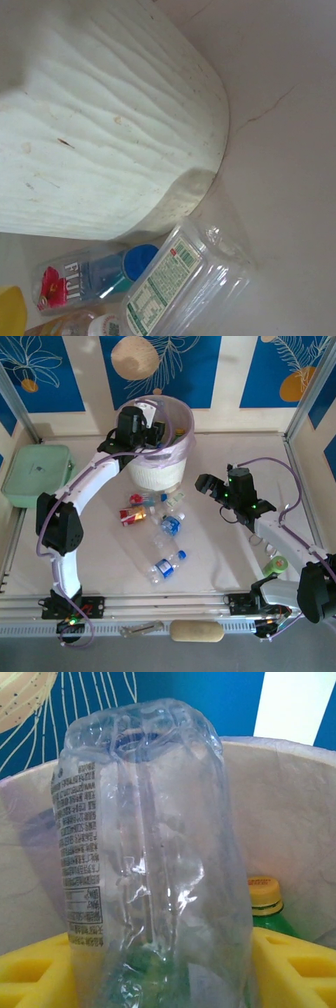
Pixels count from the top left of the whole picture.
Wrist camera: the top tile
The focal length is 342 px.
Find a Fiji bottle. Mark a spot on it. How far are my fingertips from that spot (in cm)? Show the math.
Where the fingertips would meet: at (193, 305), depth: about 9.4 cm
Fiji bottle: at (86, 278), depth: about 30.5 cm
Ahead = object depth - fingertip depth = 30.5 - 9.4 = 21.1 cm
Right of the fingertips: about -9.3 cm
Down from the fingertips: about 5.2 cm
Distance = sqrt(ahead^2 + right^2 + down^2) = sqrt(21.1^2 + (-9.3)^2 + 5.2^2) = 23.6 cm
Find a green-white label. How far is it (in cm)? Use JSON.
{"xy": [164, 288], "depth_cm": 23.9}
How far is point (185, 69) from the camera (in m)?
0.263
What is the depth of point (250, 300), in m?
0.260
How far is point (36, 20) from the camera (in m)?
0.156
